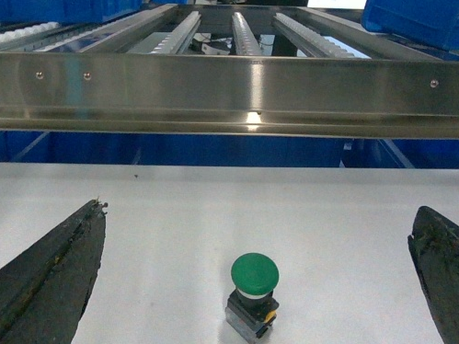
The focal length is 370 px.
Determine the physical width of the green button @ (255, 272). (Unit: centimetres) 4
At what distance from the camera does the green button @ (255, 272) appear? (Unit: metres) 0.30
